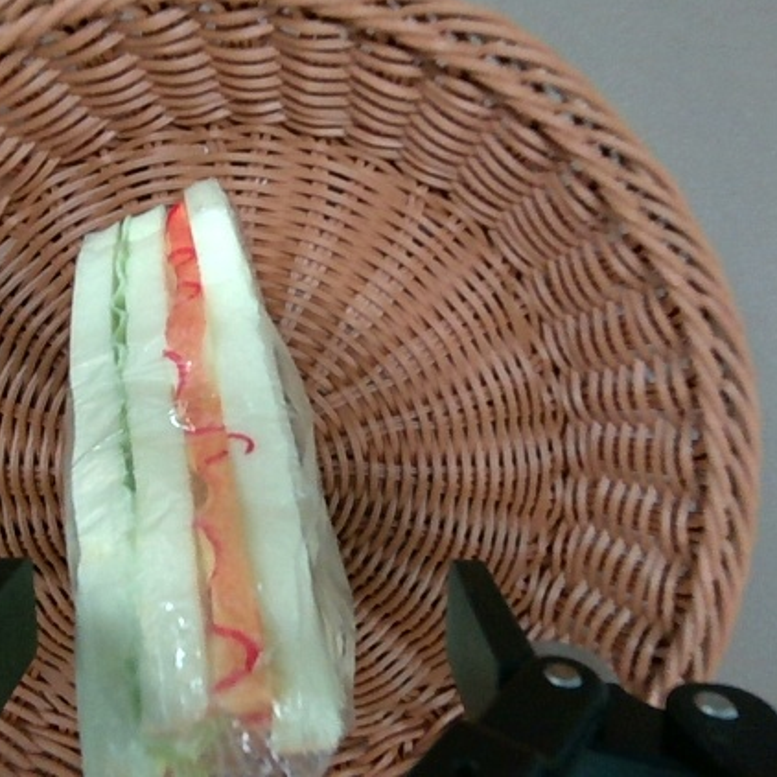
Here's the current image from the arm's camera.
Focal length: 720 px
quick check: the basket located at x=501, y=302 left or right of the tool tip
Right
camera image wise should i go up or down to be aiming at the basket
Up
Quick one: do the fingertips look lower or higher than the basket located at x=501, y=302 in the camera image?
Lower
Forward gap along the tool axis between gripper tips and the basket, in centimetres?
7.7 centimeters
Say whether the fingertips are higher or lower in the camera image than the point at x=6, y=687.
Higher
